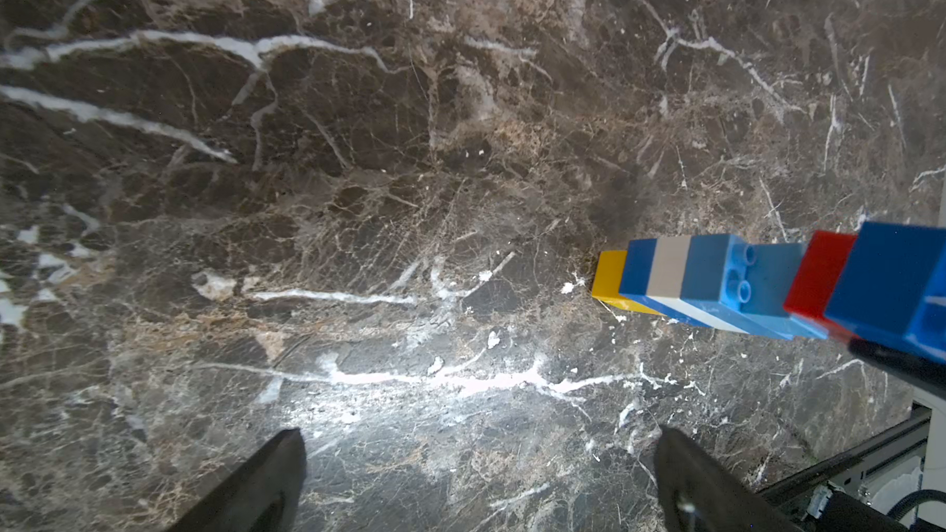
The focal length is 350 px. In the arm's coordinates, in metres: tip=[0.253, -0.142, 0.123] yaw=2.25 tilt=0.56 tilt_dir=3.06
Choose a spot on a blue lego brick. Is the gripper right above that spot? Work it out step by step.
Blue lego brick: pixel (897, 302)
Going straight down, the gripper lands at: (399, 332)
Error right in the image: about 0.114 m
Error up in the image: about 0.035 m
Image right, in the arm's axes = (cos(yaw), sin(yaw)) = (cos(2.25), sin(2.25)) = (-0.628, 0.778)
Image up, in the arm's axes = (-sin(yaw), cos(yaw)) = (-0.778, -0.628)
Move = error right * image right + error up * image up = 0.114 * (-0.628, 0.778) + 0.035 * (-0.778, -0.628) = (-0.099, 0.067) m
Goal = tip + move = (0.253, -0.142) + (-0.099, 0.067) = (0.154, -0.075) m
Distance to move = sqrt((-0.099)^2 + 0.067^2) = 0.120 m
Lined up (within 0.02 m)? 0.120 >= 0.02, so no
